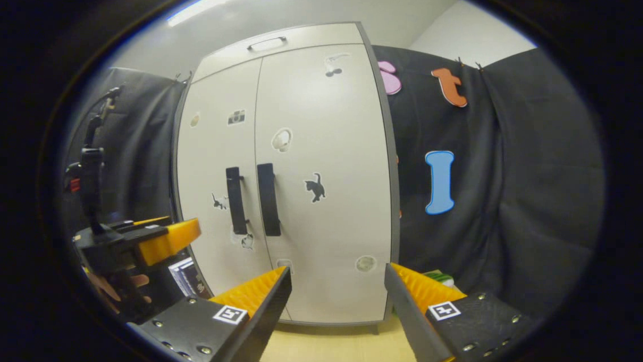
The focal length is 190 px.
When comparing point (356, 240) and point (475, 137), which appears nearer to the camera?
point (356, 240)

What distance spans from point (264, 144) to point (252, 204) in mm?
131

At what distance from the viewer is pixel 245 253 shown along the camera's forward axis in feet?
1.118

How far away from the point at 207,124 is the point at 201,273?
43.0cm

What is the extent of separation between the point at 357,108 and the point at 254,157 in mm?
217

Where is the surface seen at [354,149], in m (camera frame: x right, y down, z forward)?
(0.056, -0.062, 0.307)

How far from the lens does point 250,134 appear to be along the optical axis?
1.079 feet

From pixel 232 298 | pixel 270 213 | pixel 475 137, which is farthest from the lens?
pixel 475 137

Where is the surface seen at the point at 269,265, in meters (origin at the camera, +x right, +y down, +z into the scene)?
(-0.115, 0.201, 0.336)

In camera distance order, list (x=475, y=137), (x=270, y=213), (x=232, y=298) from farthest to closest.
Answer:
1. (x=475, y=137)
2. (x=270, y=213)
3. (x=232, y=298)

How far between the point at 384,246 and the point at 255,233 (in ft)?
0.836

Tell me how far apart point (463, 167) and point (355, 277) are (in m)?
0.669

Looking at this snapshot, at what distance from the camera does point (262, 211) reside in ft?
0.964

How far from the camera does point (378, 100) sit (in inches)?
11.70

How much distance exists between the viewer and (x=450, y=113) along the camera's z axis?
58.6 centimetres

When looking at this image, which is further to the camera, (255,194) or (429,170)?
(429,170)

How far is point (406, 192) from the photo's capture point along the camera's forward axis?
2.128 ft

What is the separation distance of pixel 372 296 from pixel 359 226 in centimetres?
20.1

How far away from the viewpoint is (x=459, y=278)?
612mm

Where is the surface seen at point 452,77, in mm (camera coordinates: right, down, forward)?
(605, -588, 560)

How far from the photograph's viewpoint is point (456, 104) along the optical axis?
575 mm

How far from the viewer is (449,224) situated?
2.032 feet
